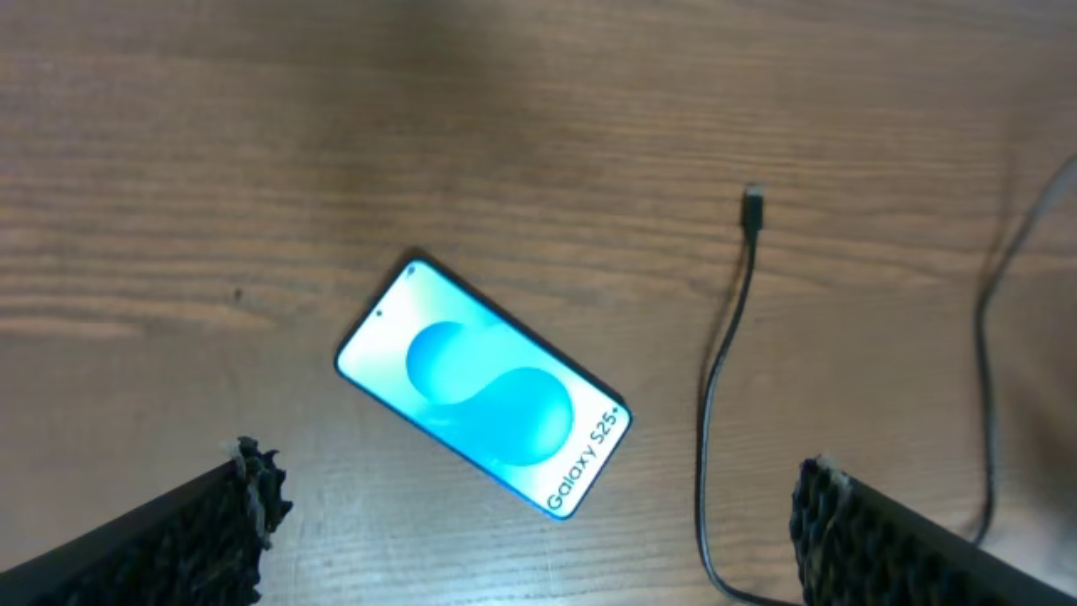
how long is the thing, the phone at (440, 354)
A) 15.7 cm
B) 34.0 cm
C) 7.2 cm
A
Determine the physical width of the phone at (440, 354).
A) 26.6 cm
B) 7.6 cm
C) 11.6 cm
D) 17.6 cm
B
i need the depth for the phone at (440, 354)
A) 14.0 cm
B) 29.5 cm
B
